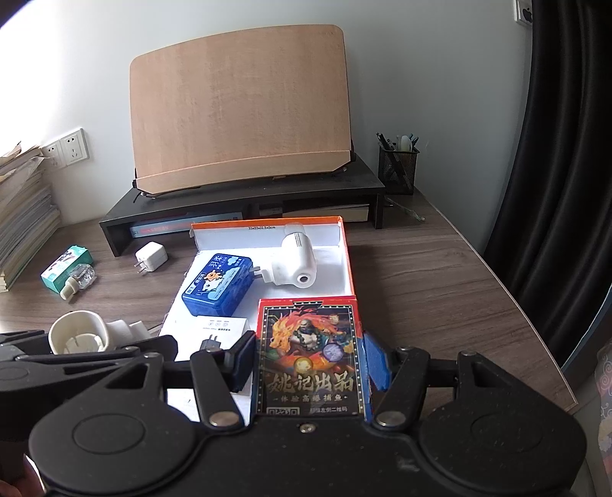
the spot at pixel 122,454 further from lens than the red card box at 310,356 No
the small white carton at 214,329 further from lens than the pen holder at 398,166 No
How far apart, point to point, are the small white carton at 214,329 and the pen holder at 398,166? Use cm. About 47.2 cm apart.
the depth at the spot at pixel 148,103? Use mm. 387 mm from the camera.
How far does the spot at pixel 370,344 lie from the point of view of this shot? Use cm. Roughly 12.1 cm from the viewpoint.
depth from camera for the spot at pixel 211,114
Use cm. 41.1 cm from the camera.
